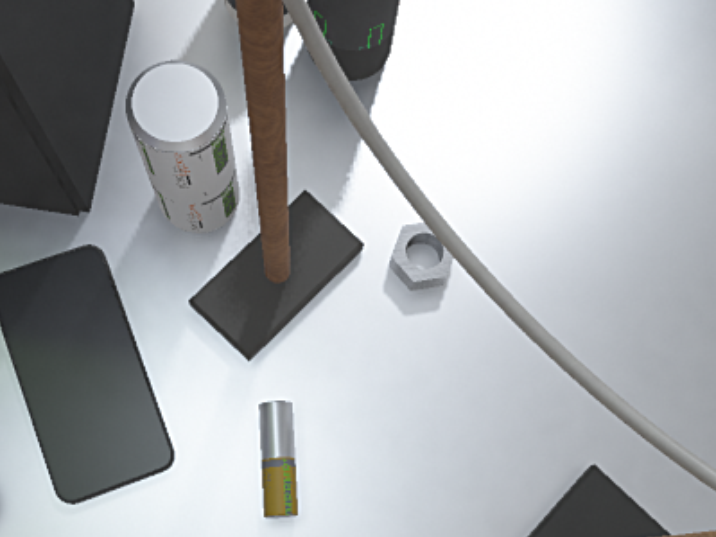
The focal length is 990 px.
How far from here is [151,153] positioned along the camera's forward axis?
1.789 ft

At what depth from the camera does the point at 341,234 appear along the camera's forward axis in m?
0.649

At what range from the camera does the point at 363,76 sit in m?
0.696

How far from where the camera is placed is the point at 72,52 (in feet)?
1.896

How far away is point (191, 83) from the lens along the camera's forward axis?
0.543m

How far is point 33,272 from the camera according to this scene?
0.636 metres

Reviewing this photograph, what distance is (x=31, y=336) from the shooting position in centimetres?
62.4

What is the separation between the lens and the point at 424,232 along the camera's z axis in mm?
647
